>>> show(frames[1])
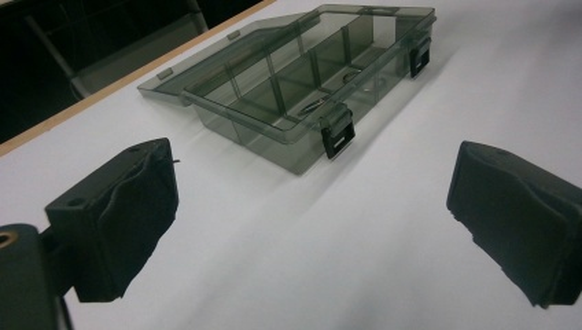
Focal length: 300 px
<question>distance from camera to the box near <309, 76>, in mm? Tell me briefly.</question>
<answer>Close to 270 millimetres.</answer>
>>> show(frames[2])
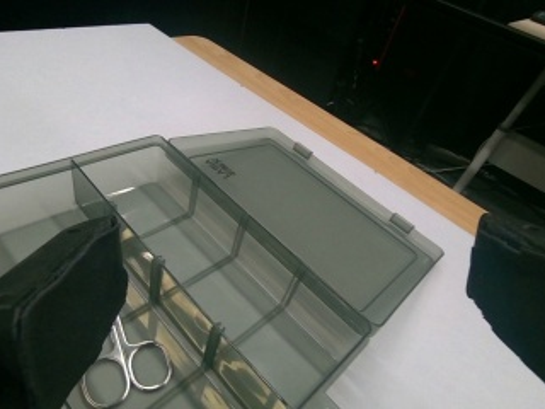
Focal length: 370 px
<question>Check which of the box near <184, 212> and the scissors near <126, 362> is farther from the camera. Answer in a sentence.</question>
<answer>I think the box.</answer>
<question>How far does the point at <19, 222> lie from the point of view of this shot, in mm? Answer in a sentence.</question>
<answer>It's 227 millimetres away.</answer>
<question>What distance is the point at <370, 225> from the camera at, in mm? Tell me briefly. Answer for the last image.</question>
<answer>Somewhere near 316 millimetres.</answer>
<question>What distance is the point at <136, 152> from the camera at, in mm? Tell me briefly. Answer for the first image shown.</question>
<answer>Maybe 84 millimetres.</answer>
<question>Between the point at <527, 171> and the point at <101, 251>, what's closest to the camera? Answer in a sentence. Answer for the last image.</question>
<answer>The nearer one is the point at <101, 251>.</answer>
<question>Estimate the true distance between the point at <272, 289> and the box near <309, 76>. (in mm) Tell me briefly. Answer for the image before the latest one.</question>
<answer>~187 millimetres</answer>
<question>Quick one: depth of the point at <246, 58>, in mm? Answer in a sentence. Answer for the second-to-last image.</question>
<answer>I'd estimate 293 millimetres.</answer>
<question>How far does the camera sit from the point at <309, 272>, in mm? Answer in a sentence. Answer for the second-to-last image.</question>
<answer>It's about 155 millimetres away.</answer>
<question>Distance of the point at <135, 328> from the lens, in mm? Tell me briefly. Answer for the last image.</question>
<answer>Around 201 millimetres.</answer>
